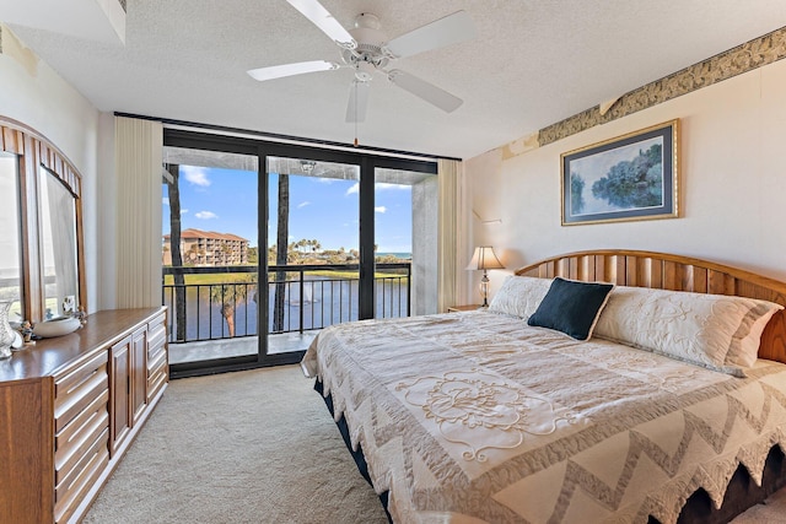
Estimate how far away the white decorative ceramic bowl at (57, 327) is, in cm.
196.1
